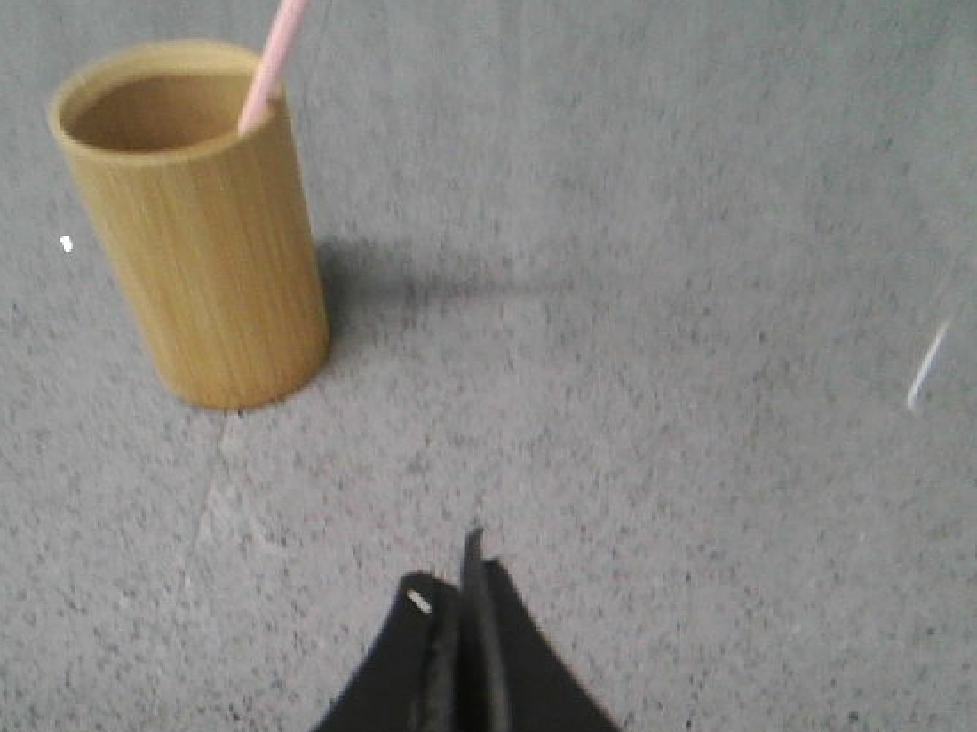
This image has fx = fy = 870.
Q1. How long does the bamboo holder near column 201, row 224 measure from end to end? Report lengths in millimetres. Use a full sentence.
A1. The actual length of the bamboo holder near column 201, row 224 is close to 146 millimetres.

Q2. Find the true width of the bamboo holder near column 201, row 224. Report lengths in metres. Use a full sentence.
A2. To grasp the bamboo holder near column 201, row 224, the gripper must open about 0.075 metres.

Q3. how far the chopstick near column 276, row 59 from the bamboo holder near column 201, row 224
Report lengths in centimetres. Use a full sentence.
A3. The direct distance between the chopstick near column 276, row 59 and the bamboo holder near column 201, row 224 works out to 6.1 centimetres.

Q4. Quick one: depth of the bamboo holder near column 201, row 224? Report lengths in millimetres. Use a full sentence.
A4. Along the camera's viewing axis, the bamboo holder near column 201, row 224 is 305 millimetres out.

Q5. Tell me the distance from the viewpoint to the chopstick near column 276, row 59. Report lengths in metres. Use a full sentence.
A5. From the lens, the chopstick near column 276, row 59 is about 0.288 metres away.

